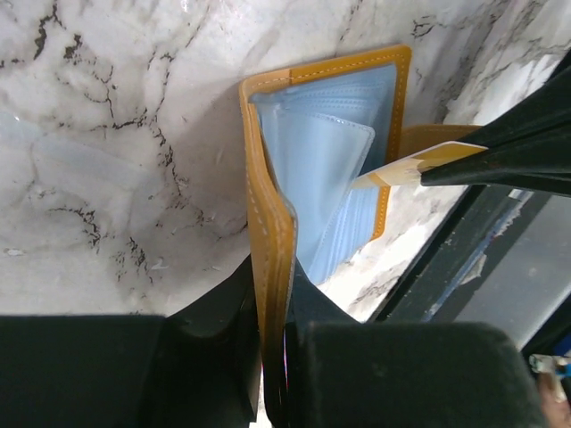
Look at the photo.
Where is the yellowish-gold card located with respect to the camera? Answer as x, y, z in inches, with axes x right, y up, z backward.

(2.1, 0.8, -6.3)

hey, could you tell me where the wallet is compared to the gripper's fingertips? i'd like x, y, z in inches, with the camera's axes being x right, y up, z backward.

(0.8, 2.2, 0.5)

